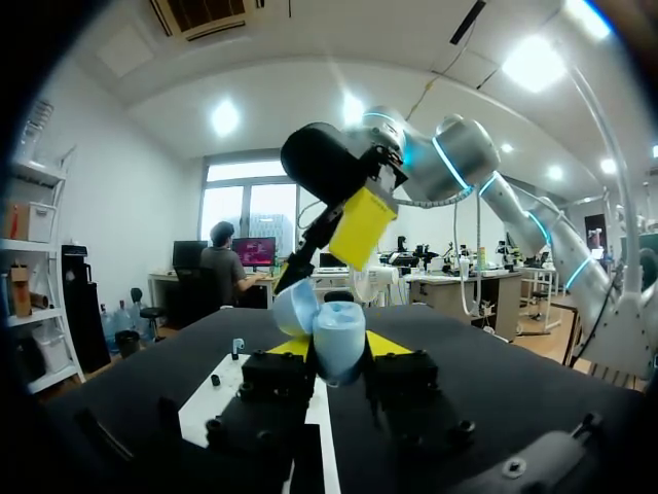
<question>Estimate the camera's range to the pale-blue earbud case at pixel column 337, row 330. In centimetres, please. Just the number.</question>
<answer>9.6</answer>
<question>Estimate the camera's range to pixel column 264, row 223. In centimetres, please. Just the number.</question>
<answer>286.8</answer>
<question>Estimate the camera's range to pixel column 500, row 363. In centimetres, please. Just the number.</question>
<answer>22.0</answer>
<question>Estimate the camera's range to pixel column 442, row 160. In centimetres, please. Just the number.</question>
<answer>26.8</answer>
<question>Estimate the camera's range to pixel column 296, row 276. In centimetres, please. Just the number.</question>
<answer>19.0</answer>
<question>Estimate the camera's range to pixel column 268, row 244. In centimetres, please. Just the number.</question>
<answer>235.5</answer>
